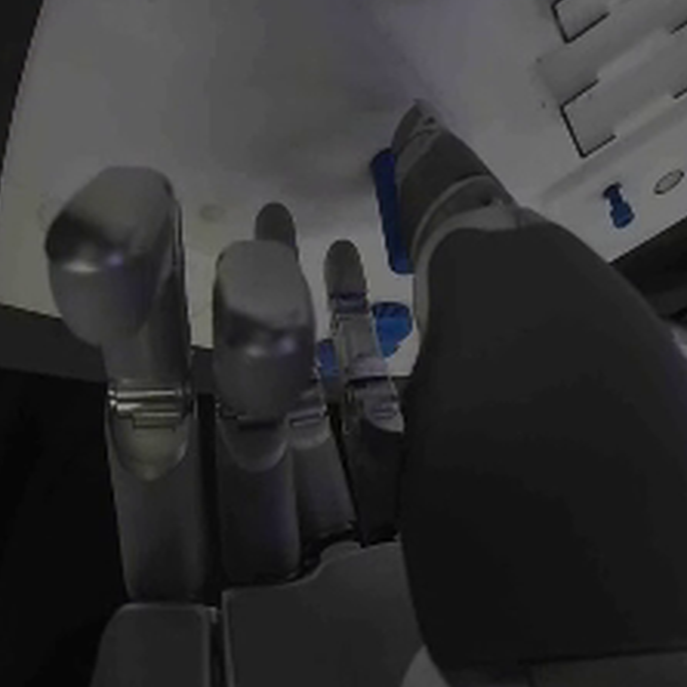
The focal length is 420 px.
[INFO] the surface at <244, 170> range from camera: 145 mm
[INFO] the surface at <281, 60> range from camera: 111 mm
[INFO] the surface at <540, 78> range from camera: 137 mm
